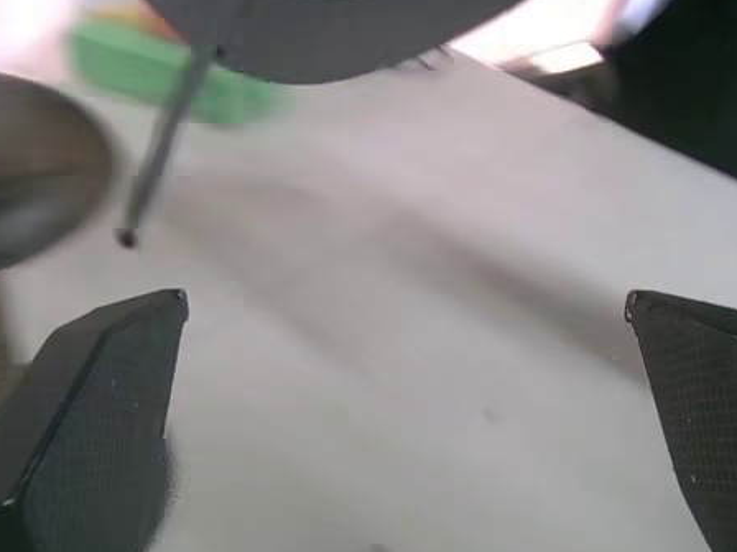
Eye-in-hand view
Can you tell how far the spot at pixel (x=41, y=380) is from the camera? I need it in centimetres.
Estimated at 6.8 centimetres.
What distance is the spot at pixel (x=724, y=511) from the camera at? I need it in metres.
Maybe 0.080 metres.
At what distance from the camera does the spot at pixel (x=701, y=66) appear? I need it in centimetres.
Somewhere near 85.3 centimetres.
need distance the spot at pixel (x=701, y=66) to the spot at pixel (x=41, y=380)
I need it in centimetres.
It's about 96.1 centimetres.
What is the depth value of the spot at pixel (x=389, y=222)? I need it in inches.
Close to 19.8 inches.
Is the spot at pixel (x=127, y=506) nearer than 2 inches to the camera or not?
No.
